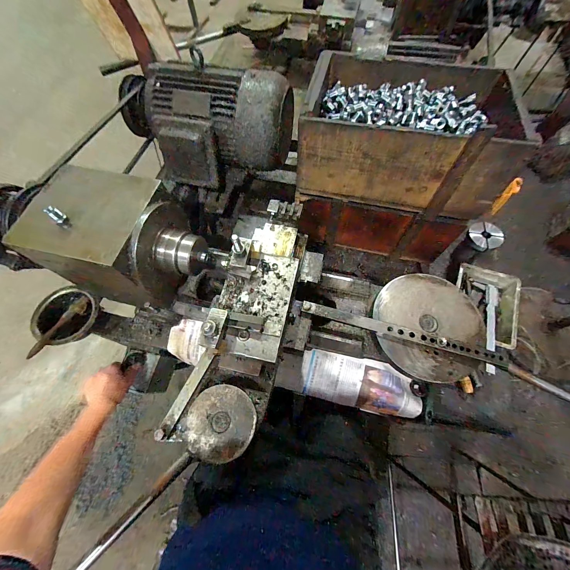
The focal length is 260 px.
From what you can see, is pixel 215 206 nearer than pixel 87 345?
Yes

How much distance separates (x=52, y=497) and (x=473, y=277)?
0.835 meters

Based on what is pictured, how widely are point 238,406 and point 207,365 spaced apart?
0.076m

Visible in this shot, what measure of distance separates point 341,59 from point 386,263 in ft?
1.480

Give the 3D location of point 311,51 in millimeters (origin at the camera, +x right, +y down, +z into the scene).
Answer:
(91, -813, 915)

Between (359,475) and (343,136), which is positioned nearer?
(343,136)

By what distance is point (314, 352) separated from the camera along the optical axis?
541 mm

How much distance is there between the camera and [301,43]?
95.3cm

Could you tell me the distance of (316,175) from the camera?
49.6 cm

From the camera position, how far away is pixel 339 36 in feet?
2.707

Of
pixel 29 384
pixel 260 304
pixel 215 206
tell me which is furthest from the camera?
pixel 29 384

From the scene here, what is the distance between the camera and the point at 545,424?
475 mm

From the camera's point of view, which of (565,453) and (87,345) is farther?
(87,345)

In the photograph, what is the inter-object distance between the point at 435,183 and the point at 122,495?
2.794ft

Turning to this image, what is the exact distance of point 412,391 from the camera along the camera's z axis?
0.530 m

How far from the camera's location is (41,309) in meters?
0.584

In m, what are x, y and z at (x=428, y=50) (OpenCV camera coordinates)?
(0.347, -0.571, 0.638)

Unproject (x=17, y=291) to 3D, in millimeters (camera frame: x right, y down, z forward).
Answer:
(-1273, 32, 1250)

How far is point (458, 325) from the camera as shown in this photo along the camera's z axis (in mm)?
454

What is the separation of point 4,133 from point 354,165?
98.9 centimetres

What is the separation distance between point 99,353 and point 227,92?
139.8 cm

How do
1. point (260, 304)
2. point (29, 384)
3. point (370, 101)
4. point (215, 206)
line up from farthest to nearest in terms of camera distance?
point (29, 384), point (215, 206), point (370, 101), point (260, 304)

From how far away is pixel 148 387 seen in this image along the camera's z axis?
62.5 centimetres
